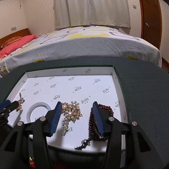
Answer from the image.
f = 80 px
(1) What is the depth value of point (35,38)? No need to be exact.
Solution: Along the camera's viewing axis, point (35,38) is 116 centimetres out.
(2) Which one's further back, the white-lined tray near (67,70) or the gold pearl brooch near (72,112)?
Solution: Between the white-lined tray near (67,70) and the gold pearl brooch near (72,112), the more distant from the lens is the white-lined tray.
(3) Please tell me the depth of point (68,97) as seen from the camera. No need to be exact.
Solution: The estimated depth of point (68,97) from the camera is 19 centimetres.
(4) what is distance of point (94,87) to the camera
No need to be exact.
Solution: The estimated depth of point (94,87) from the camera is 21 centimetres.
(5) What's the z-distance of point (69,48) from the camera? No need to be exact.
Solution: Point (69,48) has a depth from the camera of 40 centimetres.
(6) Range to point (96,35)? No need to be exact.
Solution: Point (96,35) appears at a camera distance of 41 centimetres.
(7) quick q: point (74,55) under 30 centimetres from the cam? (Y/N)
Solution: N
